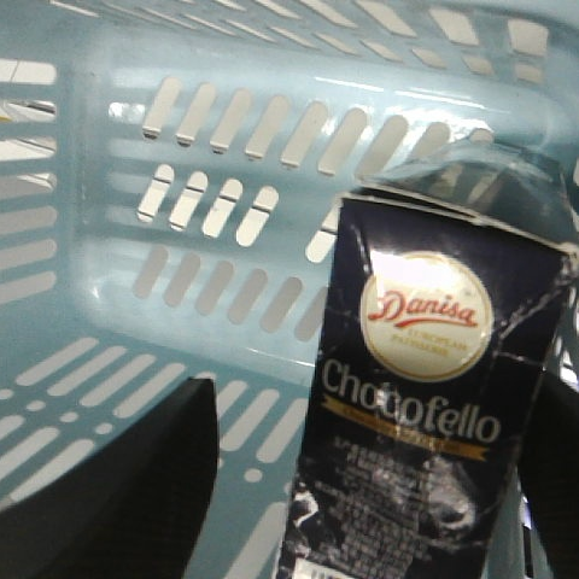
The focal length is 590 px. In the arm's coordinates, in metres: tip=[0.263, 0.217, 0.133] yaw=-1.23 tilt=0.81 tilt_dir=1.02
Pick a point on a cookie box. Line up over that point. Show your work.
Cookie box: pixel (423, 423)
Spot straight below the gripper: (364, 419)
Gap right in the picture ≈ 0.019 m
Gap up in the picture ≈ 0.000 m
Picture right, in the arm's axes = (cos(yaw), sin(yaw)) = (cos(-1.23), sin(-1.23)) = (0.334, -0.942)
Picture up, in the arm's axes = (-sin(yaw), cos(yaw)) = (0.942, 0.334)
Move = gap right · picture right + gap up · picture up = 0.019 · (0.334, -0.942) + 0.000 · (0.942, 0.334) = (0.006, -0.018) m
Target = tip + move = (0.263, 0.217) + (0.006, -0.018) = (0.269, 0.199) m
Distance to move = √(0.006² + (-0.018)²) = 0.019 m
Already lined up (within 0.02 m)? 0.019 < 0.02, so yes
